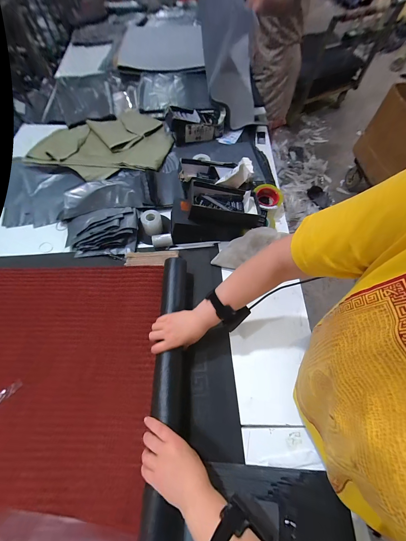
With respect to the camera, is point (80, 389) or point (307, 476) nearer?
point (307, 476)

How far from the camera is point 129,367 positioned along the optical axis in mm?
543

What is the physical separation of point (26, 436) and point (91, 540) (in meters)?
0.242

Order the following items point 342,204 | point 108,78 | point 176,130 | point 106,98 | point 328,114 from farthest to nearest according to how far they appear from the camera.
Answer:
point 328,114
point 108,78
point 106,98
point 176,130
point 342,204

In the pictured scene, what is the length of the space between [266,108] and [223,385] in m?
1.479

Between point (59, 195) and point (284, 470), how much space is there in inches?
42.73

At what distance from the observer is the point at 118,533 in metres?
0.393

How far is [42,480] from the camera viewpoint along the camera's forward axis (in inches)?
16.91

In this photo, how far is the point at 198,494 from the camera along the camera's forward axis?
13.15 inches

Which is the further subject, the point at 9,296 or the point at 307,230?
the point at 9,296

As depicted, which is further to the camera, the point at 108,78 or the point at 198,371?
the point at 108,78

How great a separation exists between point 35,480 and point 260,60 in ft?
6.186

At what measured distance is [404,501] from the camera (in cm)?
17.4

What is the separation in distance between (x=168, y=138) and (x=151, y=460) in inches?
46.57

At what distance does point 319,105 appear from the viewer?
1.923 metres

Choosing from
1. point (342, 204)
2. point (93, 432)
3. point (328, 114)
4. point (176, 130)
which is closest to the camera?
point (342, 204)

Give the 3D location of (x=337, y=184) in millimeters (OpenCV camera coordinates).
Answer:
(1181, -757, 1859)

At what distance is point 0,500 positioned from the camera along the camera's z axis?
40.5 cm

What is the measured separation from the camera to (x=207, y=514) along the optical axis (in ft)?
1.026

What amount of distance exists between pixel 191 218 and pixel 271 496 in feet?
2.216

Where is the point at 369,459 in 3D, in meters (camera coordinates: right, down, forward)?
(0.160, 0.181, 0.203)

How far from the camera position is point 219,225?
65.8 cm

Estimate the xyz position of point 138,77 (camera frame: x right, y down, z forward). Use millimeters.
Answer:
(-449, -1340, 1470)
